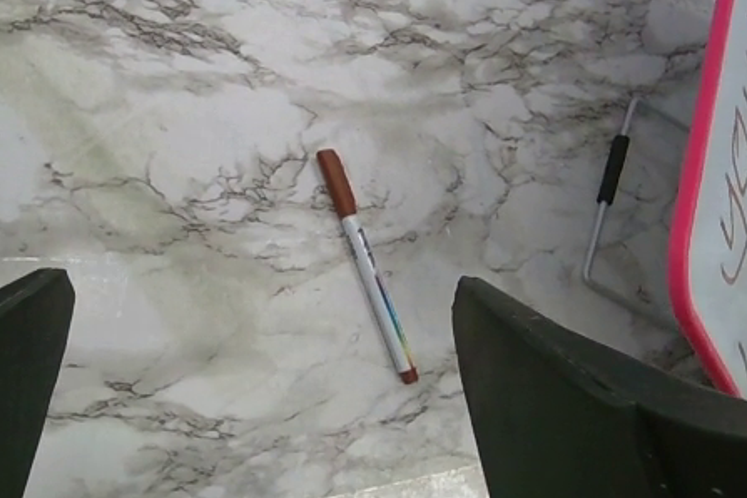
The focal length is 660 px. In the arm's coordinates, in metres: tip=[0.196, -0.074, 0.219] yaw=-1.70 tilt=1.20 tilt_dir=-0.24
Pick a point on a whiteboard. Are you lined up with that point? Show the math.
Whiteboard: pixel (739, 254)
Spot straight below the gripper: (162, 365)
Error right in the image ≈ 0.245 m
Error up in the image ≈ 0.043 m
Image right, in the arm's axes = (cos(yaw), sin(yaw)) = (cos(-1.70), sin(-1.70)) = (-0.129, -0.992)
Image up, in the arm's axes = (-sin(yaw), cos(yaw)) = (0.992, -0.129)
Move = error right · image right + error up · image up = 0.245 · (-0.129, -0.992) + 0.043 · (0.992, -0.129) = (0.011, -0.249) m
Target = tip + move = (0.196, -0.074) + (0.011, -0.249) = (0.207, -0.323) m
Length of the move = √(0.011² + (-0.249)²) = 0.249 m
Lined up (within 0.02 m)? 0.249 ≥ 0.02, so no
